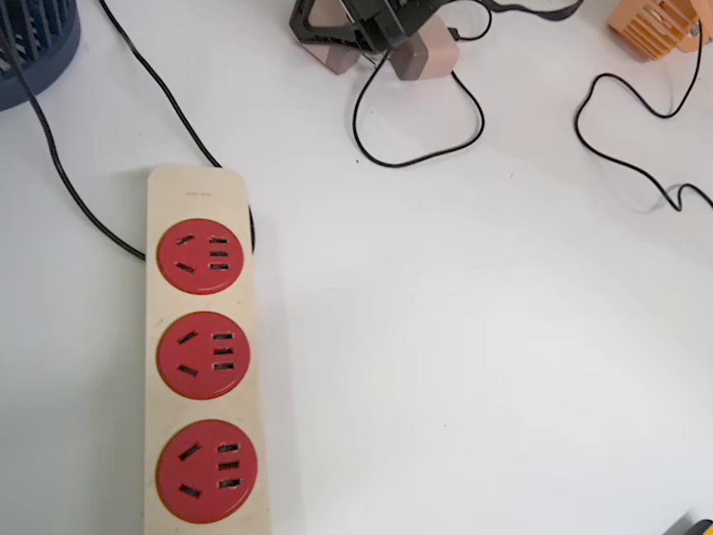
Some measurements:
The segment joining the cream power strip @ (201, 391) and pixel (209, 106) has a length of 7 in.
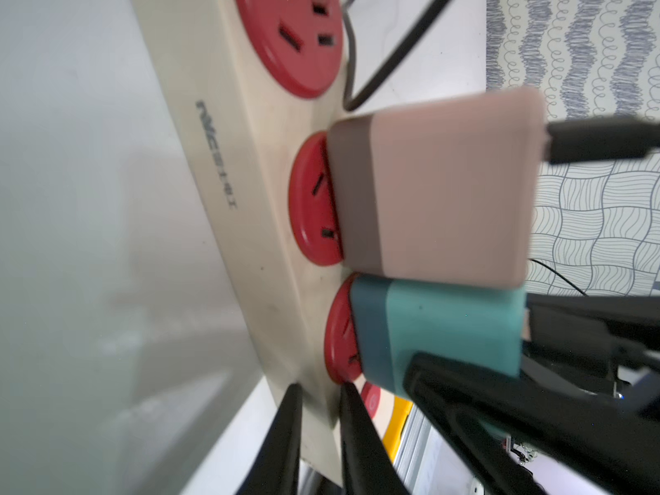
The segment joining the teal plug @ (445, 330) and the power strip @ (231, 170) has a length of 3 in.
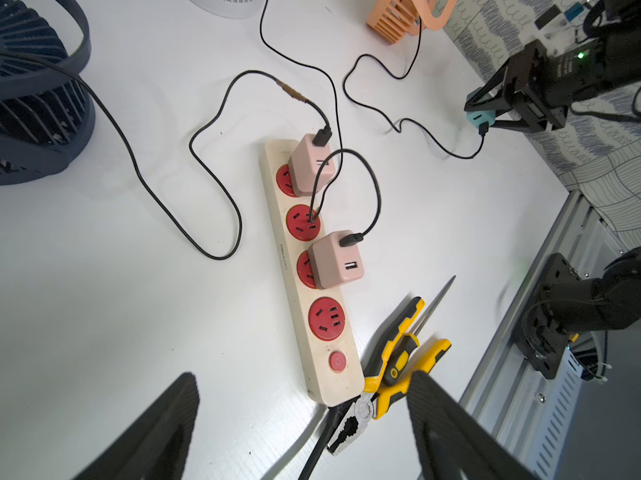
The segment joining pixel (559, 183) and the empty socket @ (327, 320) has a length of 23 in.
